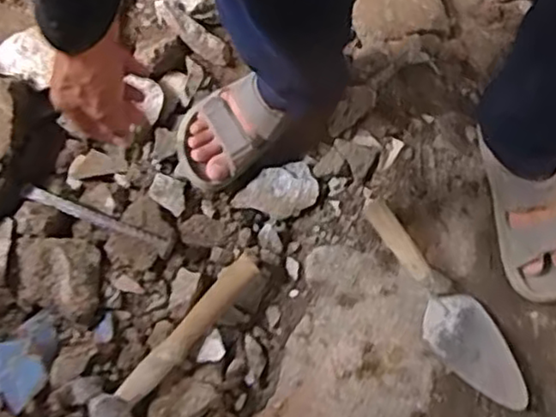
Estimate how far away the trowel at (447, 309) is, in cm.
89.7
